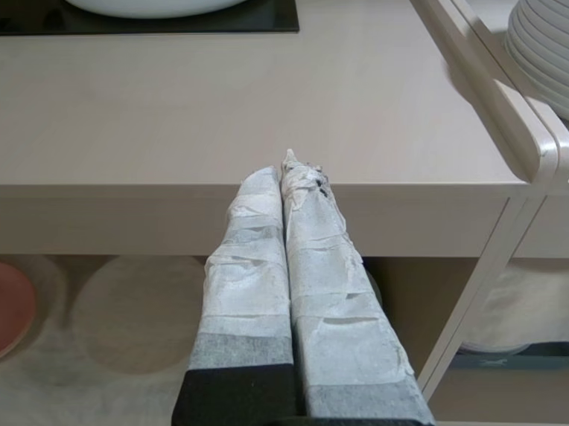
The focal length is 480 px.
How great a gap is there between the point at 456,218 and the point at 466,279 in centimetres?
10.8

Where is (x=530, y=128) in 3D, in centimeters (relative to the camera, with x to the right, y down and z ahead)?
(19.7, -6.8, 40.3)

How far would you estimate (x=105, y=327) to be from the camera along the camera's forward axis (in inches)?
29.53

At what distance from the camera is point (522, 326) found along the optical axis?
690mm

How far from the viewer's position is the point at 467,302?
520 millimetres

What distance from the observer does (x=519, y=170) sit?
404mm

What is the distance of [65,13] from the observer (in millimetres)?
583

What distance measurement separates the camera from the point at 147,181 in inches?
14.80

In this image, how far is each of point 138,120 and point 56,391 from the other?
486 millimetres

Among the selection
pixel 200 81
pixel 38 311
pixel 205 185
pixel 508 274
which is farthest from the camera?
pixel 38 311

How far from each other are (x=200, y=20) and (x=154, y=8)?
2.23 inches

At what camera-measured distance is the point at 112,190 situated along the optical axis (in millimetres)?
377

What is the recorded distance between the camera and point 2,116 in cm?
43.2

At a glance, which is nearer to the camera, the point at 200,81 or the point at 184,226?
the point at 184,226

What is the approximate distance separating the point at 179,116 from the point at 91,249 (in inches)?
5.77

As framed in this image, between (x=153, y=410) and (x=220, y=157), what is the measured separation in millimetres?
474

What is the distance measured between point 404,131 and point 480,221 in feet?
0.331

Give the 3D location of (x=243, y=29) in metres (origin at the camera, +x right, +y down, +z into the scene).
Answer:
(-0.048, -0.216, 0.558)

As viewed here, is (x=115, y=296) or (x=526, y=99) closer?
(x=526, y=99)

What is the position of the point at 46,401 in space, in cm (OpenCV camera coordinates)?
(-35.7, 28.4, 69.4)

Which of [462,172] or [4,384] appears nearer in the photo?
[462,172]

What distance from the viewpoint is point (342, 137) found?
424 mm

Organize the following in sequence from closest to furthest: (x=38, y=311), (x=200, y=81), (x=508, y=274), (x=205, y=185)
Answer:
1. (x=205, y=185)
2. (x=200, y=81)
3. (x=508, y=274)
4. (x=38, y=311)
